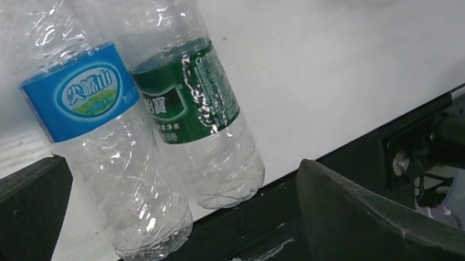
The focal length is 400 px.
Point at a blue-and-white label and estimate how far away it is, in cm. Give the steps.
Pixel: (79, 96)
Edge pixels: (38, 115), (128, 74)
Size in the image = sqrt((128 - 38)^2 + (115 - 74)^2) = 99 px
Physical size: about 5.8 cm
Depth = focal length * physical size / size in the image = 400 * 5.8 / 99 = 23.4 cm
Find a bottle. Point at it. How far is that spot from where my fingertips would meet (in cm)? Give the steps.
Where the fingertips would meet: pixel (181, 165), depth: about 14.9 cm
Bottle: pixel (58, 50), depth: about 21.6 cm
Forward = object depth - fingertip depth = 21.6 - 14.9 = 6.7 cm
Right of the fingertips: about -6.9 cm
Down from the fingertips: about -5.5 cm
Straight-line distance = sqrt(forward^2 + right^2 + down^2) = sqrt(6.7^2 + (-6.9)^2 + (-5.5)^2) = 11.1 cm
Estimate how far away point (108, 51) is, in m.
0.24
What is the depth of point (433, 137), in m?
0.49
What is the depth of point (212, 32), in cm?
32.8
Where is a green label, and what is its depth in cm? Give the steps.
Pixel: (182, 84)
Edge pixels: (171, 57), (207, 136)
Size in the image = sqrt((207 - 171)^2 + (136 - 57)^2) = 87 px
Physical size: about 5.8 cm
Depth = focal length * physical size / size in the image = 400 * 5.8 / 87 = 26.7 cm
